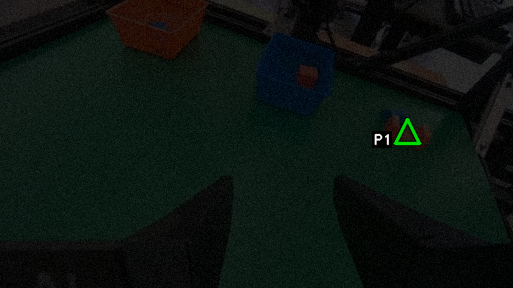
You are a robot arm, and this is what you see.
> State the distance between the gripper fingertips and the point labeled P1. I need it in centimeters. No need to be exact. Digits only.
38
